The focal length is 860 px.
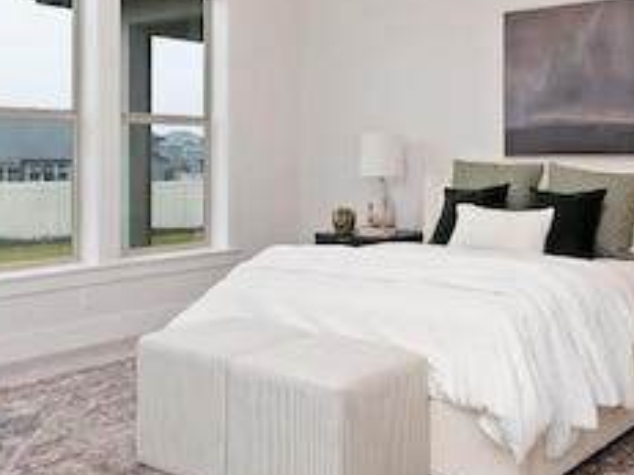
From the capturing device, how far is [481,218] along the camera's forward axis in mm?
4576

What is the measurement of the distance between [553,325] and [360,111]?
11.1ft

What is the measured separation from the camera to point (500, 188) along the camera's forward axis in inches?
193

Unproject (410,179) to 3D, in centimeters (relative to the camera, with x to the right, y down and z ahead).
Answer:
(66, -42, 596)

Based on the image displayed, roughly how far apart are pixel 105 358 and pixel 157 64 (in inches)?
79.7

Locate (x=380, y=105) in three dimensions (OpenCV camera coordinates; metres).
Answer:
(0.46, -0.96, 6.07)

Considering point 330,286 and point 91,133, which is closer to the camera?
point 330,286

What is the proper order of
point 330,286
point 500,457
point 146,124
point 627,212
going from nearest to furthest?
point 500,457, point 330,286, point 627,212, point 146,124

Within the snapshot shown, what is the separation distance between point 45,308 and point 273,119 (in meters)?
2.20

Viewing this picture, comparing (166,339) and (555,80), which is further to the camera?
(555,80)

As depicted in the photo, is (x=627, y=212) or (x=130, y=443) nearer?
(x=130, y=443)

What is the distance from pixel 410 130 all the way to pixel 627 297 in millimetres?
2612

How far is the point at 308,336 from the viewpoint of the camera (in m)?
3.28

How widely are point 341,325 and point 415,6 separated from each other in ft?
10.3

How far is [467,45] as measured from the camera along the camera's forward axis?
5.55 metres

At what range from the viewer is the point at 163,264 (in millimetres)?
5681

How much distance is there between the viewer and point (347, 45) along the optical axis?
20.4 ft

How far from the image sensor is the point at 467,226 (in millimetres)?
4621

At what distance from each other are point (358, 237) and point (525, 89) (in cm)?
146

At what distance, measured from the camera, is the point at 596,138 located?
496cm

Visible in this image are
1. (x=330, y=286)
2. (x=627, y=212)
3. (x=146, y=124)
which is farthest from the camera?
(x=146, y=124)

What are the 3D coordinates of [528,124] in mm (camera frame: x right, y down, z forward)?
(1328, -715, 5243)

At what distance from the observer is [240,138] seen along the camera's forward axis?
6148 millimetres
